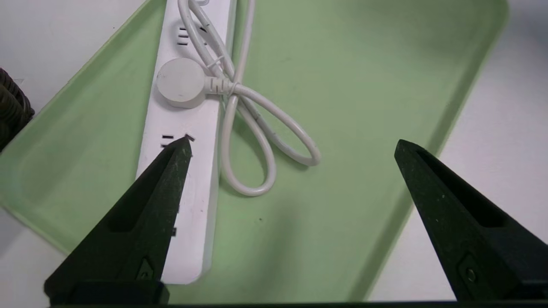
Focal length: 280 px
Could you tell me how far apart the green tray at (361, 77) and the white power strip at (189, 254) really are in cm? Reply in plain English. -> Straight-line distance, the green tray at (361, 77) to the white power strip at (189, 254): 18.9 centimetres.
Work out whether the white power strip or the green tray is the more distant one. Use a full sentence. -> Given the white power strip and the green tray, the farther one from the lens is the green tray.
